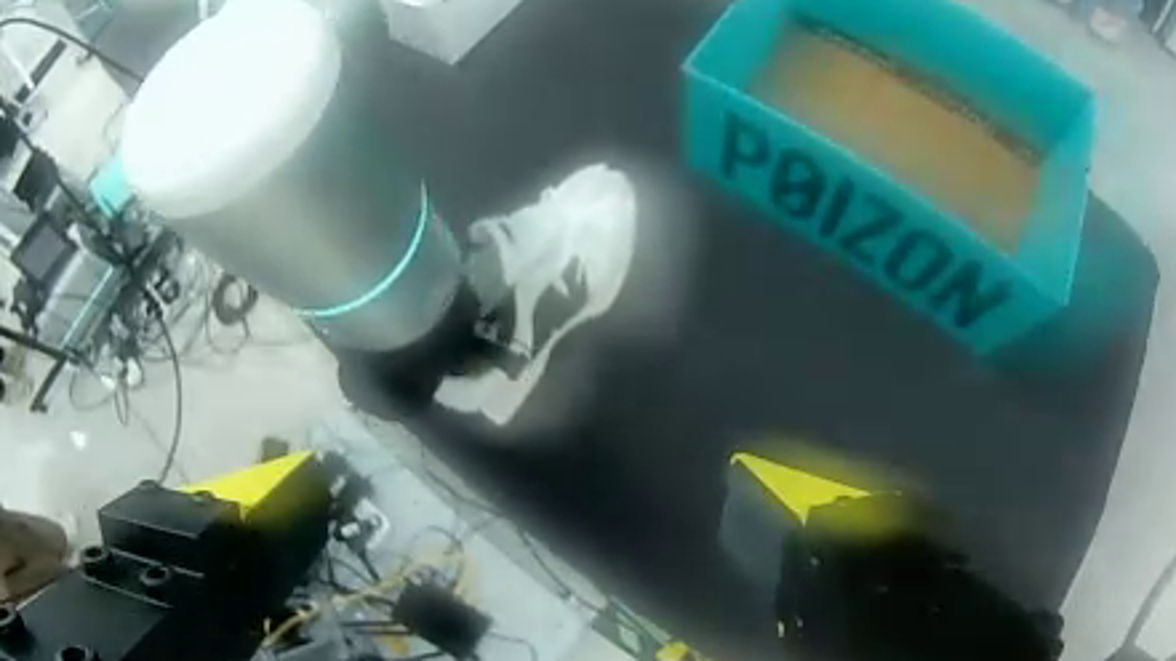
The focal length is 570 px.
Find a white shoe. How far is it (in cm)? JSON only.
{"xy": [564, 246], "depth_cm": 49.7}
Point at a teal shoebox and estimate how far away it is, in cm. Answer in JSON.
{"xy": [985, 291], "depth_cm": 37.0}
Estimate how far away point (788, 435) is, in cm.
46.6
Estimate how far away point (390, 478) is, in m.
1.184
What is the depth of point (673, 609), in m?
0.428
